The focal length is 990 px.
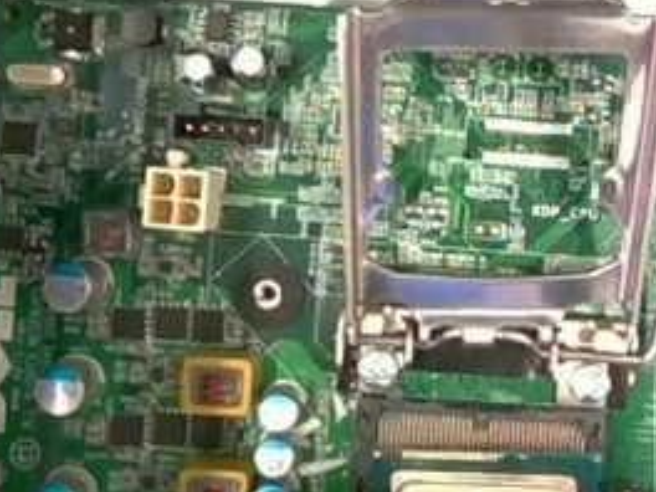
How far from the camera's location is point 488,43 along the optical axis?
0.136 m

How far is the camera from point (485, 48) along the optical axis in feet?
0.450

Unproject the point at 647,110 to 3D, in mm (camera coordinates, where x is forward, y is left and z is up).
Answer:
(136, -46, 19)

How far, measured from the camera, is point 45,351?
0.173 meters

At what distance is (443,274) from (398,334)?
0.040 ft

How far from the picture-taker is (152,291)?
0.171m

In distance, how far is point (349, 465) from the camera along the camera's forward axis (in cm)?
16.9

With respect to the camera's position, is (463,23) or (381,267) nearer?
(463,23)

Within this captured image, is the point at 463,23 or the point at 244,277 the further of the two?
the point at 244,277

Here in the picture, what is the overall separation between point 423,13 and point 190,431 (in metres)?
0.082

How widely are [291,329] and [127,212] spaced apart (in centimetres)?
3.4

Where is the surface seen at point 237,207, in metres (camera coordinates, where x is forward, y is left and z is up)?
(0.169, 0.015, 0.007)

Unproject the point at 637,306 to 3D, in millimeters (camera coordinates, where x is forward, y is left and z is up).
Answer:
(156, -50, -10)

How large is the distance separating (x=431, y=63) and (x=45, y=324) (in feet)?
0.256

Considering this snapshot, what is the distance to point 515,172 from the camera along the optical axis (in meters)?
0.165

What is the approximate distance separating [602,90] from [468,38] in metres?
0.038

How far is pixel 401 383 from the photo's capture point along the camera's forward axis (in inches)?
6.59

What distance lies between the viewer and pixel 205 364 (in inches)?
6.40

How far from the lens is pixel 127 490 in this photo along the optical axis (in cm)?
17.3

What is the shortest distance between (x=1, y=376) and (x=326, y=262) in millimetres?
57
